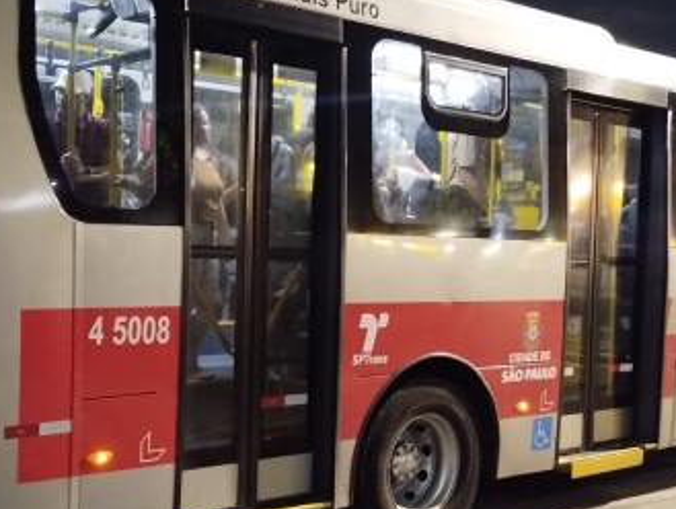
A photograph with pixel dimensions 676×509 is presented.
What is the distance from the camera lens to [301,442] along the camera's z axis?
213 inches

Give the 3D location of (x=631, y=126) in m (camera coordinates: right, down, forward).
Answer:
(2.07, -0.90, 7.44)

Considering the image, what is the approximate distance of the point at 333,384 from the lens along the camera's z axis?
5384 mm

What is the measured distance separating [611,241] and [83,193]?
13.5ft

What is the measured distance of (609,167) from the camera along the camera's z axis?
7235 millimetres

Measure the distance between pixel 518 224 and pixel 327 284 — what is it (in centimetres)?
160

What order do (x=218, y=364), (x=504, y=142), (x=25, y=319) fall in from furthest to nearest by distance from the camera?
(x=504, y=142), (x=218, y=364), (x=25, y=319)

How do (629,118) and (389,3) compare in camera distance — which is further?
(629,118)

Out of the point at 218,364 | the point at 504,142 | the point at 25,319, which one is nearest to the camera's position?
the point at 25,319

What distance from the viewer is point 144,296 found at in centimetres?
462

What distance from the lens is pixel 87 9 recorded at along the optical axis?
4552 mm

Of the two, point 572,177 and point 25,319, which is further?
point 572,177

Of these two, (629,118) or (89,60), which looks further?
(629,118)

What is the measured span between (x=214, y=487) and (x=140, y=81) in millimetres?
1951

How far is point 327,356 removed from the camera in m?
5.40

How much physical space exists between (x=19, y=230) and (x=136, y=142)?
721mm

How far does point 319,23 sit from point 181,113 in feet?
3.36

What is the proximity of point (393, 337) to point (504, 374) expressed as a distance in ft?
3.28

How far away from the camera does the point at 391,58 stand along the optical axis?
574 centimetres

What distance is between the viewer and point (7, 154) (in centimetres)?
417

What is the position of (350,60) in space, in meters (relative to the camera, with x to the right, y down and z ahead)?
(0.06, -1.03, 5.54)

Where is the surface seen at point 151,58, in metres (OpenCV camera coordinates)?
(-0.85, -0.89, 4.72)

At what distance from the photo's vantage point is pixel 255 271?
5168 millimetres
